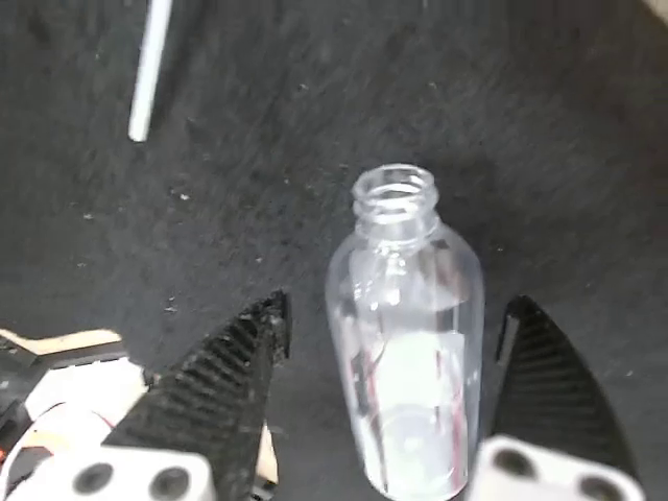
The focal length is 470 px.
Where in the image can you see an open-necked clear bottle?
[407, 344]

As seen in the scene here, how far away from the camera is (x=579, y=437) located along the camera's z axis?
0.081 meters

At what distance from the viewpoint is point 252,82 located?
124mm

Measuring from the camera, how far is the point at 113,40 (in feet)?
0.407

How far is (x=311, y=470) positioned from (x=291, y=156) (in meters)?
0.168

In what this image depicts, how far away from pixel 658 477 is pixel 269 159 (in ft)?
0.662

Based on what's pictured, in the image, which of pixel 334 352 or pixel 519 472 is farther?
pixel 334 352

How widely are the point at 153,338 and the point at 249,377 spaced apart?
0.355ft

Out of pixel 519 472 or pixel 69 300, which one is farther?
pixel 69 300

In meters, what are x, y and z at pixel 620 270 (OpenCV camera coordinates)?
(0.085, 0.007, 0.139)

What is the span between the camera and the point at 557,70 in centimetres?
11.1

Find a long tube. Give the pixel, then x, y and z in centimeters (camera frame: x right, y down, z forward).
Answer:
(149, 74), at (-4.7, -4.5, 12.6)

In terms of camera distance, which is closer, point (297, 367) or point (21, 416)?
point (297, 367)

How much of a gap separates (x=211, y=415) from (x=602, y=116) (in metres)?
0.112

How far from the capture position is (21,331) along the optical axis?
20.6 cm

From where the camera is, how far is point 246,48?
0.392ft

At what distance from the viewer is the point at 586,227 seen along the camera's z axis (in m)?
0.133

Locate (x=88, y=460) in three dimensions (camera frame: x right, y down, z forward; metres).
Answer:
(-0.039, 0.035, 0.077)

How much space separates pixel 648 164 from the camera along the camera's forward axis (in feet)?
0.394
